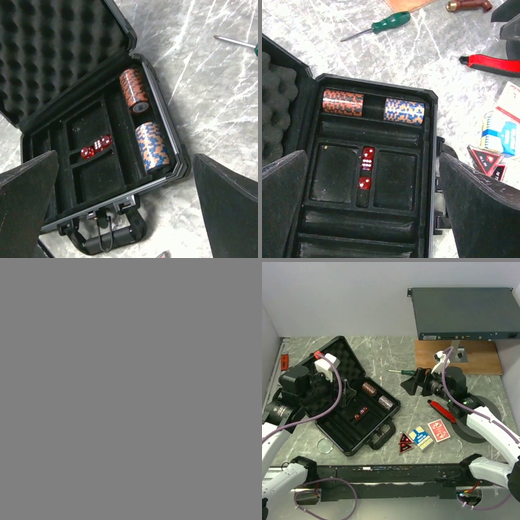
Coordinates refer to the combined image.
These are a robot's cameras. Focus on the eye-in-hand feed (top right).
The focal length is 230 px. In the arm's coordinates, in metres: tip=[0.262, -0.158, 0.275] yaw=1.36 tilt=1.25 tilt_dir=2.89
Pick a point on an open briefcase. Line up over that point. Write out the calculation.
Open briefcase: at (364, 220)
Where the gripper would land: (357, 193)
Error right in the image ≈ 0.012 m
Error up in the image ≈ -0.040 m
Image right, in the arm's axes = (cos(yaw), sin(yaw)) = (cos(1.36), sin(1.36)) = (0.209, 0.978)
Image up, in the arm's axes = (-sin(yaw), cos(yaw)) = (-0.978, 0.209)
Move = error right * image right + error up * image up = 0.012 * (0.209, 0.978) + (-0.040) * (-0.978, 0.209) = (0.042, 0.003) m
New position = tip + move = (0.262, -0.158) + (0.042, 0.003) = (0.304, -0.155) m
Distance to move = sqrt(0.042^2 + 0.003^2) = 0.042 m
Lined up before the move (within 0.02 m)? 0.042 >= 0.02, so no
